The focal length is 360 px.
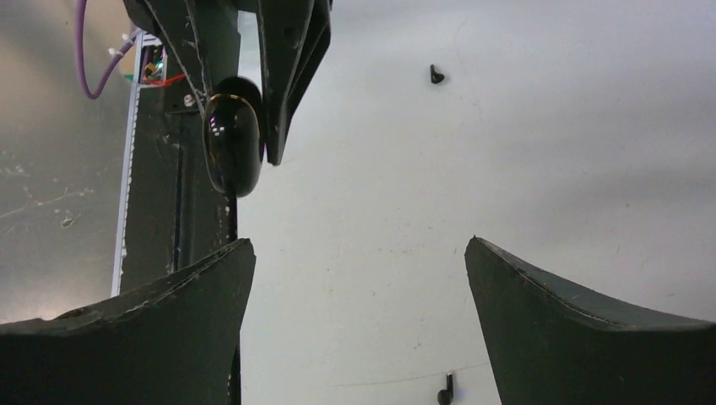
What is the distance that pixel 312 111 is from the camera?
46.4cm

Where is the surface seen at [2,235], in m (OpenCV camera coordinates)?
(-0.410, 0.036, 0.412)

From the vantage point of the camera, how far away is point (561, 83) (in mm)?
475

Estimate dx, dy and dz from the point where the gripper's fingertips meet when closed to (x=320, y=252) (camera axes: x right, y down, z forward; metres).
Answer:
(-0.045, 0.037, 0.257)

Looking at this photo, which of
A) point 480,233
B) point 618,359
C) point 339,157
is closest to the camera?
point 618,359

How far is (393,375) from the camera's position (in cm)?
36.7

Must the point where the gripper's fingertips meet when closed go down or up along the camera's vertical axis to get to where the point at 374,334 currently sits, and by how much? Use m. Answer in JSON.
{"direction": "down", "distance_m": 0.119}

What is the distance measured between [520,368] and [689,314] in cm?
42.3

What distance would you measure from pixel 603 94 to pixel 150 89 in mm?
591

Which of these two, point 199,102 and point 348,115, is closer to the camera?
point 199,102

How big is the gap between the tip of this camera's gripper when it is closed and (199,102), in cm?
10.3

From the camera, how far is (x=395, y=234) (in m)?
0.412

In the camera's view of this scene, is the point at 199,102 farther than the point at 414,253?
No

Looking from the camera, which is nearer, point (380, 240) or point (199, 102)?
point (199, 102)

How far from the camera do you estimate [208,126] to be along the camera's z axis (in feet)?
0.497

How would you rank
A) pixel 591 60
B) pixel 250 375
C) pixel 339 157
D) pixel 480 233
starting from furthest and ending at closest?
pixel 591 60
pixel 339 157
pixel 480 233
pixel 250 375

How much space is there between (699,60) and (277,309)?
633 millimetres

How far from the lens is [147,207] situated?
1.376ft

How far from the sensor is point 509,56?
489 millimetres

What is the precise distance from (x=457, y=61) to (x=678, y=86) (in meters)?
0.291

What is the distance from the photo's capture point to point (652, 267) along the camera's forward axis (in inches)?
15.68

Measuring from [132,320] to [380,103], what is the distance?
0.430m

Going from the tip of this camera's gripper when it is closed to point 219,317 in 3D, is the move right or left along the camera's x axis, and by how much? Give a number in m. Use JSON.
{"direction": "left", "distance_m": 0.043}

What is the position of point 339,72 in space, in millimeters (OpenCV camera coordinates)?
(-29, -174, 482)

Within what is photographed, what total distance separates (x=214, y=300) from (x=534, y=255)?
14.97 inches

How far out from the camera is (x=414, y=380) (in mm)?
365

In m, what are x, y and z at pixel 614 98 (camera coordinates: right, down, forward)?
(0.329, -0.138, 0.468)
